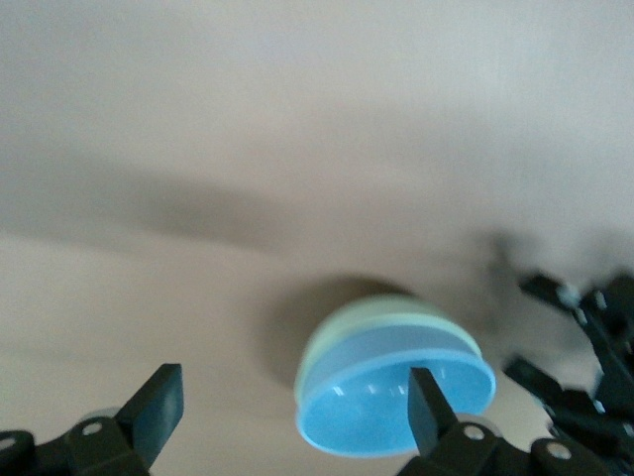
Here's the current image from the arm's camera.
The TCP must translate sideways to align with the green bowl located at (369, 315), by 0.042 m to the right.
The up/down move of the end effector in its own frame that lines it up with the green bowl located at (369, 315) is 0.007 m up.
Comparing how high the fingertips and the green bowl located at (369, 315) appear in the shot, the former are lower.
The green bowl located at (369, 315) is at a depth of 0.249 m.
